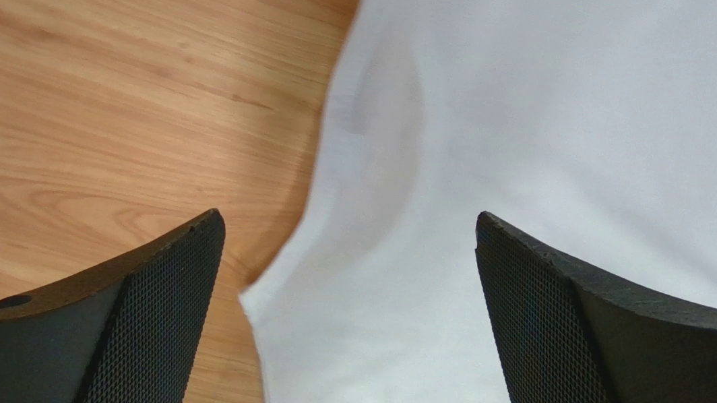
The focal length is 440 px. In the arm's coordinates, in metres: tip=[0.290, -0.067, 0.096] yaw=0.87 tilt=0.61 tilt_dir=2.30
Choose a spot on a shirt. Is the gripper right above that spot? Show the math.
Shirt: pixel (573, 70)
Going straight down, the gripper lands at: (334, 154)
Offset right in the image ~ 0.131 m
Offset up in the image ~ 0.045 m
Image right, in the arm's axes = (cos(yaw), sin(yaw)) = (cos(0.87), sin(0.87)) = (0.645, 0.764)
Image up, in the arm's axes = (-sin(yaw), cos(yaw)) = (-0.764, 0.645)
Move = offset right * image right + offset up * image up = 0.131 * (0.645, 0.764) + 0.045 * (-0.764, 0.645) = (0.050, 0.129) m
Target = tip + move = (0.290, -0.067) + (0.050, 0.129) = (0.340, 0.062) m
Length of the move = sqrt(0.050**2 + 0.129**2) = 0.138 m
Lined up (within 0.02 m)? 0.138 >= 0.02, so no
